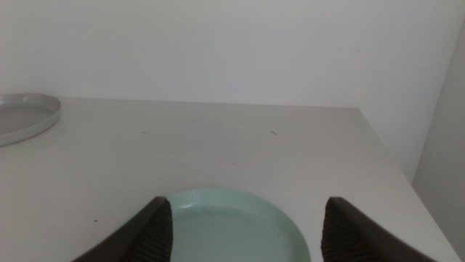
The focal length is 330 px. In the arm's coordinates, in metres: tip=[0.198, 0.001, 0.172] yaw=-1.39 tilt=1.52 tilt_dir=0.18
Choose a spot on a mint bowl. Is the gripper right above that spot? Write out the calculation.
Mint bowl: at (226, 229)
Spot straight below the gripper: below the picture
Offset right in the picture ≈ -0.016 m
Offset up in the picture ≈ 0.177 m
Picture right, in the arm's axes = (cos(yaw), sin(yaw)) = (cos(-1.39), sin(-1.39)) = (0.180, -0.984)
Picture up, in the arm's axes = (-sin(yaw), cos(yaw)) = (0.984, 0.180)
Move = offset right × picture right + offset up × picture up = -0.016 × (0.180, -0.984) + 0.177 × (0.984, 0.180) = (0.171, 0.048) m
New position = tip + move = (0.198, 0.001) + (0.171, 0.048) = (0.369, 0.049) m
Length of the move = √(0.171² + 0.048²) = 0.178 m
Lined up (within 0.02 m)? 0.178 ≥ 0.02, so no
